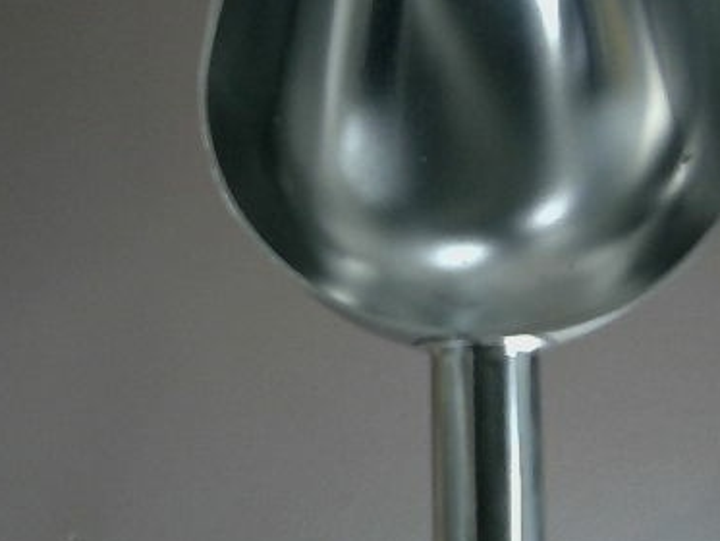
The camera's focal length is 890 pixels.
Checking the surface at (x=329, y=474) against the surface at (x=363, y=265), the one with less depth is the surface at (x=363, y=265).
The distance of the surface at (x=22, y=87) from the surface at (x=473, y=111) is about 30.3 cm.
Given the surface at (x=473, y=111) and the surface at (x=22, y=87), the farther one from the lens is the surface at (x=22, y=87).
The 3D distance between the surface at (x=369, y=447) and the surface at (x=329, y=474) comes to 2.2 cm.
The picture puts the surface at (x=450, y=464) at a depth of 10.6 cm.
Measured in 3D, the distance from the surface at (x=363, y=265) to the surface at (x=182, y=194) is 27.7 cm.
The camera sees the surface at (x=369, y=447) at a depth of 40.3 cm.
The distance between the camera and the surface at (x=182, y=194) comes out to 37.8 cm.
